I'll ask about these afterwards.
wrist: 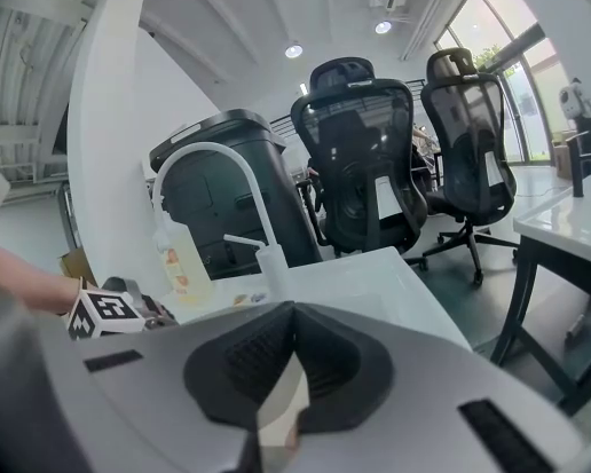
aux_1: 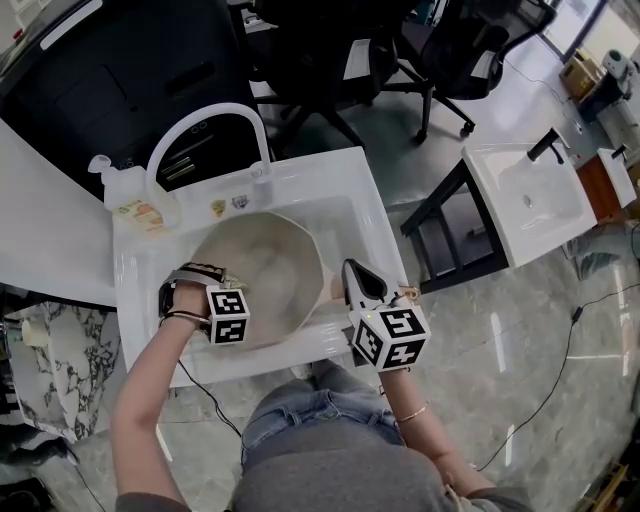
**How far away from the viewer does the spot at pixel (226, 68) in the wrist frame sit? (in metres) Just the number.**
3.40

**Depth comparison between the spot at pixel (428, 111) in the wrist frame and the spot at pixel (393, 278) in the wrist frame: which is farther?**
spot at pixel (428, 111) in the wrist frame

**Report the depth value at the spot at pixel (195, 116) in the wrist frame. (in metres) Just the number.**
1.92

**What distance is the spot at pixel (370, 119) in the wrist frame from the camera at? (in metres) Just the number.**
0.55

